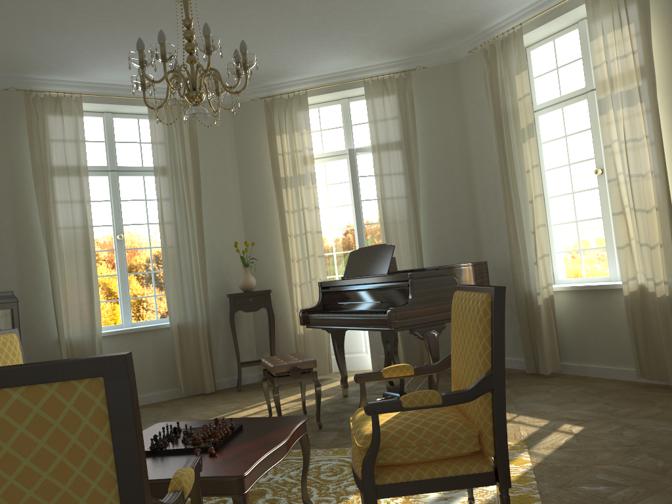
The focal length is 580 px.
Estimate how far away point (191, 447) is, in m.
2.741
